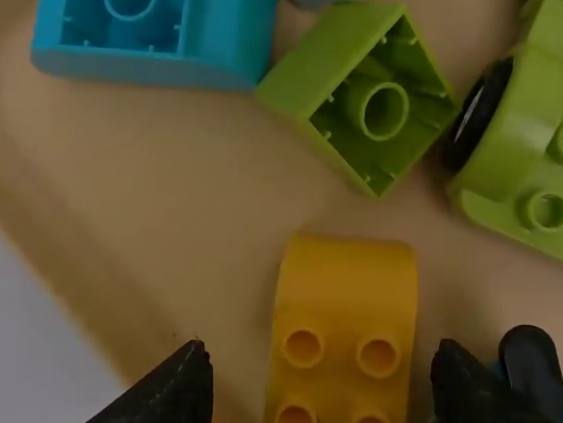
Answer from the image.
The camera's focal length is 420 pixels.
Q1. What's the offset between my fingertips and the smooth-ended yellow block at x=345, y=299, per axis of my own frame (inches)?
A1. right by 0.2, then up by 0.6, then forward by 0.2

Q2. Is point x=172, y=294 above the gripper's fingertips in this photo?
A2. yes

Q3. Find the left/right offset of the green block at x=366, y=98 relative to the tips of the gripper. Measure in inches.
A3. right by 0.4

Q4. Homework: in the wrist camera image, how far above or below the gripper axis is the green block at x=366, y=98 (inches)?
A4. up by 2.2

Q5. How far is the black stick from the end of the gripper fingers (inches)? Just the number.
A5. 1.8

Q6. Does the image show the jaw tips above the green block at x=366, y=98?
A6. no

